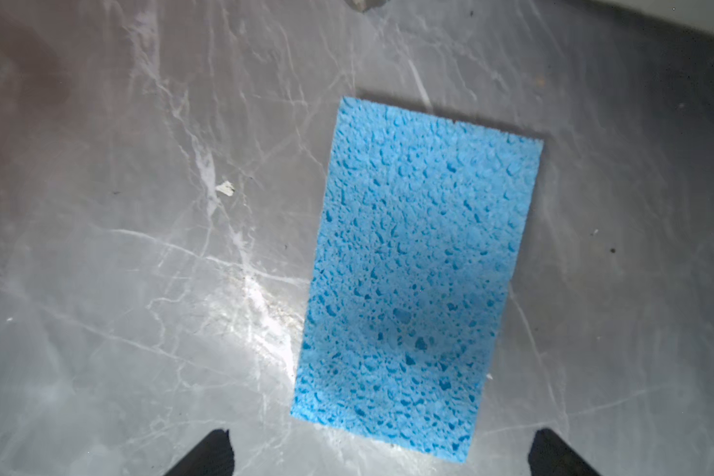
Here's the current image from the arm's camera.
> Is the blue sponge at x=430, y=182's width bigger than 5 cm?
yes
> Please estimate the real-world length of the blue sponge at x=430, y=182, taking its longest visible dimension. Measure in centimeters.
approx. 11.8 cm
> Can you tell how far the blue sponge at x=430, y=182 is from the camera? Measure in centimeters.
approx. 12.0 cm
